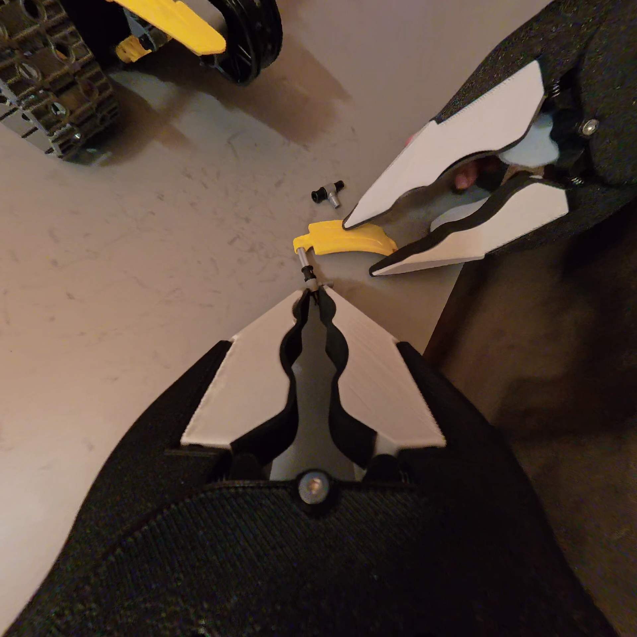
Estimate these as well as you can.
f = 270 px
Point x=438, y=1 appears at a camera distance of 245 mm.
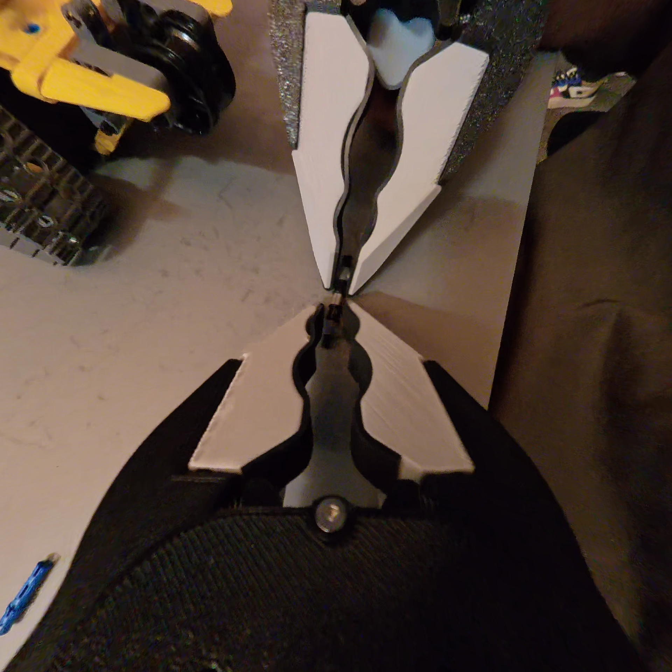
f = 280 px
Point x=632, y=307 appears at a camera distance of 145 mm.
